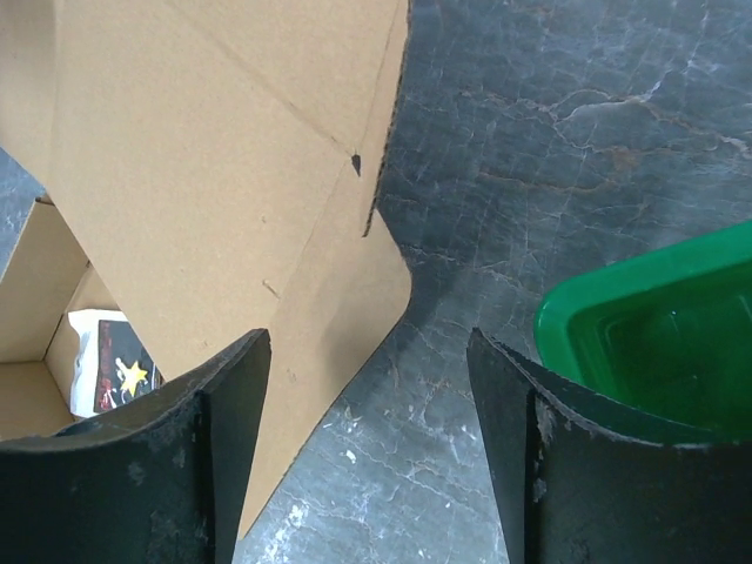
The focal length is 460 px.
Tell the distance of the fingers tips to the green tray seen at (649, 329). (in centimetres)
approx. 13.2 centimetres
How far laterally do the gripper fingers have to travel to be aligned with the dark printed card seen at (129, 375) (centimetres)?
left: 19.6 centimetres
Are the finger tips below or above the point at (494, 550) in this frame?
above
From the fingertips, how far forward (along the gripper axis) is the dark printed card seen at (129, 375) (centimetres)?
approx. 10.0 centimetres
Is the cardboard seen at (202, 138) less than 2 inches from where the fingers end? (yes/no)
no
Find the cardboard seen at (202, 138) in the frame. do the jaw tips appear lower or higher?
lower
